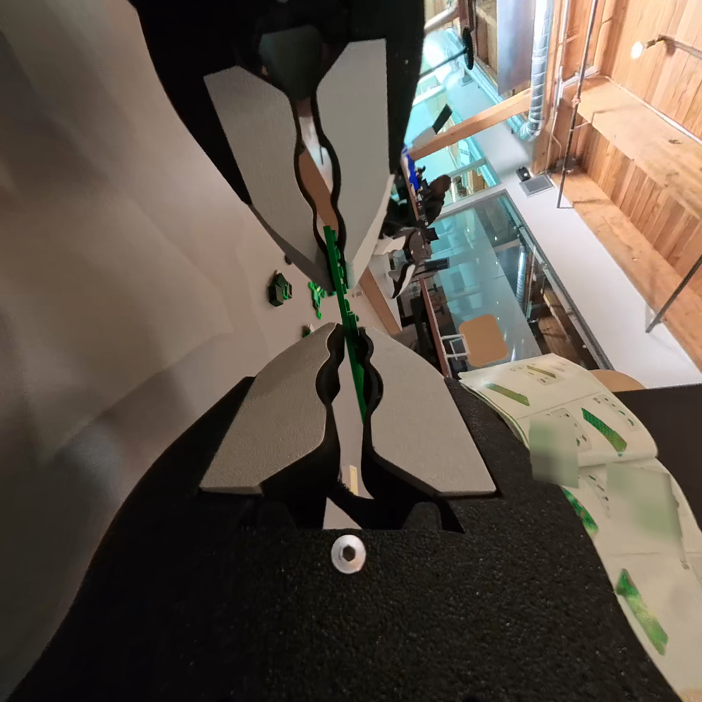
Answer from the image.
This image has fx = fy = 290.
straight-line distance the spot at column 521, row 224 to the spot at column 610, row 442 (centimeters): 558.6
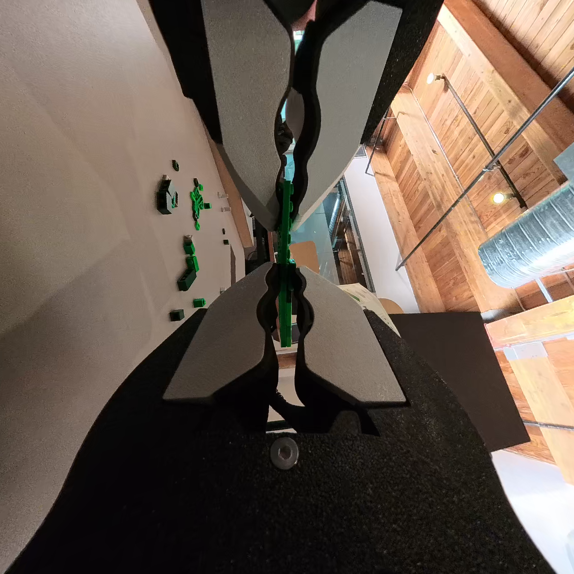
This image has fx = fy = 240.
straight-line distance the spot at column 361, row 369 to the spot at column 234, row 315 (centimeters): 4.8
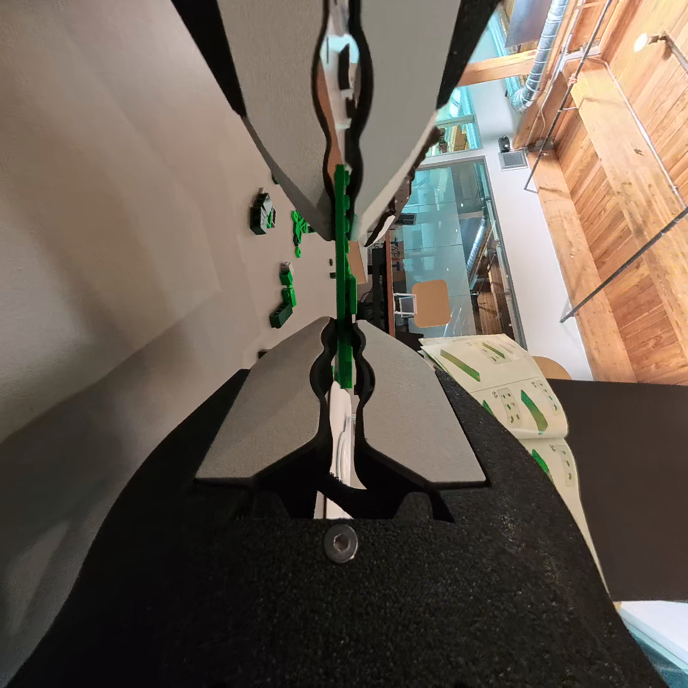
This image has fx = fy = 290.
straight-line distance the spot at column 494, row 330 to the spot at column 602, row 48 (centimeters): 364.4
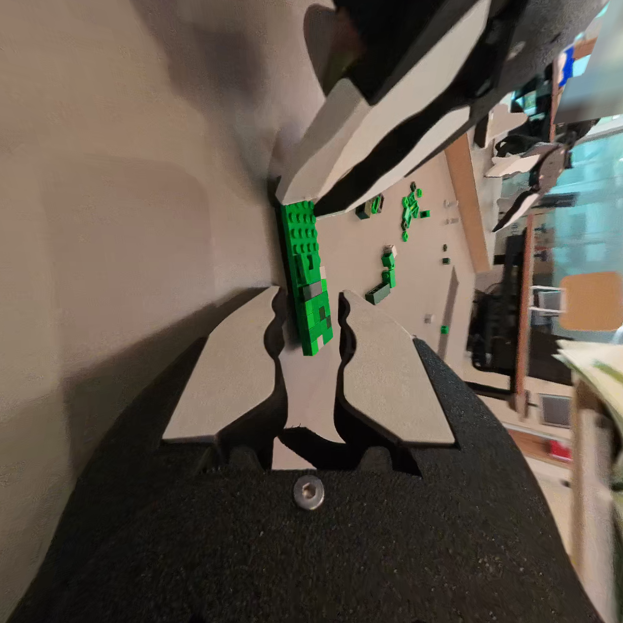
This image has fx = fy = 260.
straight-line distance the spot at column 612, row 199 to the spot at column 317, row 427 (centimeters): 550.2
